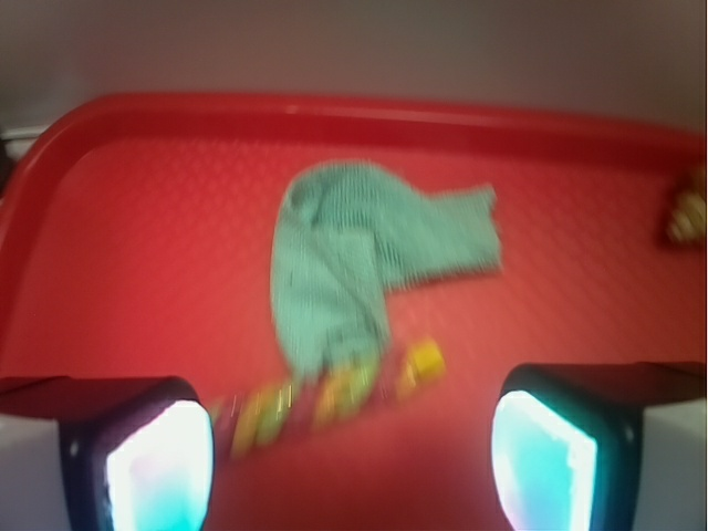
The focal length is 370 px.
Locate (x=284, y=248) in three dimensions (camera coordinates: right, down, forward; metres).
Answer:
(-0.021, -0.009, 0.147)

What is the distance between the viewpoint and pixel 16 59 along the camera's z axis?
0.164 meters

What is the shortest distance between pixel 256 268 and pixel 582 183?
6.23 inches

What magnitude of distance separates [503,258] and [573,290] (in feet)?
0.106

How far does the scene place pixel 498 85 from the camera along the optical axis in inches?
6.22

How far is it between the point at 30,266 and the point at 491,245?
0.720 ft

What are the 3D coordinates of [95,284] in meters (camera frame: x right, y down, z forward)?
(-0.113, 0.007, 0.166)

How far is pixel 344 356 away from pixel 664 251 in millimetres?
154

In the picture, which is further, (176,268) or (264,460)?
(176,268)

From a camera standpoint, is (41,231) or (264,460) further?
(41,231)

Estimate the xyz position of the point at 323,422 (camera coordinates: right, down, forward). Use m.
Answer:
(-0.005, 0.058, 0.140)

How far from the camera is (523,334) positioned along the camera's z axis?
0.484 feet

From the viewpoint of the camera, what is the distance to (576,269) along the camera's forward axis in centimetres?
15.5

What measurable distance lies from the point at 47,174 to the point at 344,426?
19.5 centimetres

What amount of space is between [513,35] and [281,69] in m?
0.099

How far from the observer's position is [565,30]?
13.2 cm

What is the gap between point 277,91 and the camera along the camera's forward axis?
17.4 centimetres

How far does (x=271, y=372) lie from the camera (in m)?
0.148

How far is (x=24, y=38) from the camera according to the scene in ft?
0.506

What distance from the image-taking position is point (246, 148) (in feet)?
0.599
